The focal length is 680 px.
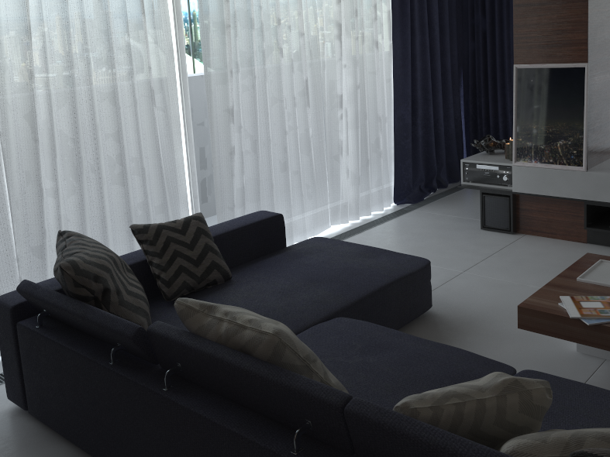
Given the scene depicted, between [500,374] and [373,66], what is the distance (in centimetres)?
396

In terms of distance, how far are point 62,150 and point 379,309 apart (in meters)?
1.85

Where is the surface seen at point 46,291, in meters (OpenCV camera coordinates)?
(-1.00, 0.24, 2.67)

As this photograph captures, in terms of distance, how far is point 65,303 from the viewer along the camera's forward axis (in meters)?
2.56

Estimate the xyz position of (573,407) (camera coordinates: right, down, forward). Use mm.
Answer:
(834, 550, 2225)

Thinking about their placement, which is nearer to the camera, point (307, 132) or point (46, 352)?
point (46, 352)

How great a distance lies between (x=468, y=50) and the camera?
6316mm

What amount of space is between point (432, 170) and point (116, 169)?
10.7 feet

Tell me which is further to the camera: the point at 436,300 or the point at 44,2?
the point at 436,300

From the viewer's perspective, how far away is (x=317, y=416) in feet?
6.04

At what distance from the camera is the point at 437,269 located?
4.37 metres

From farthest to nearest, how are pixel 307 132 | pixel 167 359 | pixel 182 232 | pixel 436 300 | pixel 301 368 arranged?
pixel 307 132 > pixel 436 300 > pixel 182 232 > pixel 167 359 > pixel 301 368

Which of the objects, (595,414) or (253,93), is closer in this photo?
(595,414)

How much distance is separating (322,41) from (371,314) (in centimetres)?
240

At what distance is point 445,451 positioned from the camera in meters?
1.57

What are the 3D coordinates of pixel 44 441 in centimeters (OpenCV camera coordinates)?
(-102, 83, 279)

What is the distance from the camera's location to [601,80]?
14.9ft

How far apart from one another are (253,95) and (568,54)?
2.07m

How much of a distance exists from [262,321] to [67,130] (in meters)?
2.05

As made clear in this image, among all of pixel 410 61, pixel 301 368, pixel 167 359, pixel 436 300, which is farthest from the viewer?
pixel 410 61

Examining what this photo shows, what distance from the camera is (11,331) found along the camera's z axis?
2.87m

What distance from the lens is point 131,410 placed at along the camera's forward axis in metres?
2.34

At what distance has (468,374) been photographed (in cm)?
246
